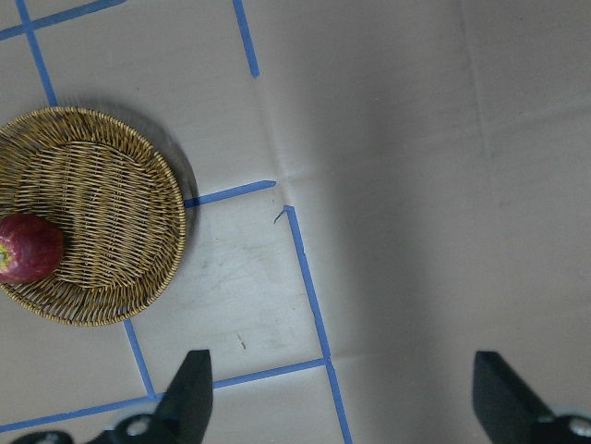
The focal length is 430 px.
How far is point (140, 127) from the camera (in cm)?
49.0
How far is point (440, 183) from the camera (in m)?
0.508
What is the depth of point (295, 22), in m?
0.463
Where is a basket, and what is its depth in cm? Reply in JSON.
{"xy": [102, 214], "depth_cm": 49.5}
